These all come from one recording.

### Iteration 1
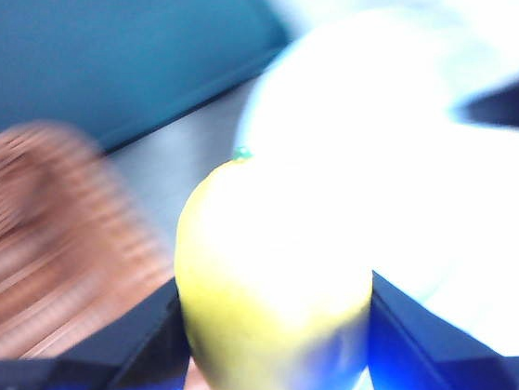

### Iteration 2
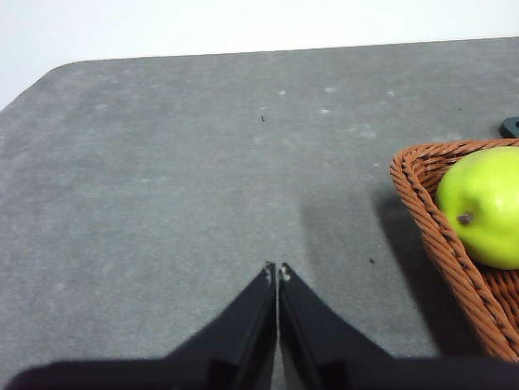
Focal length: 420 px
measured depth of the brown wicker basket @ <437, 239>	21.4cm
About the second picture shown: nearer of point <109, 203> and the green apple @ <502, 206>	the green apple @ <502, 206>
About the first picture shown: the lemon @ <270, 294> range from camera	9.5cm
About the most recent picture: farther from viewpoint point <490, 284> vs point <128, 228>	point <128, 228>
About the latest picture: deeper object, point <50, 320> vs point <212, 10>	point <212, 10>
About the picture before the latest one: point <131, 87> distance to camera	34.4cm
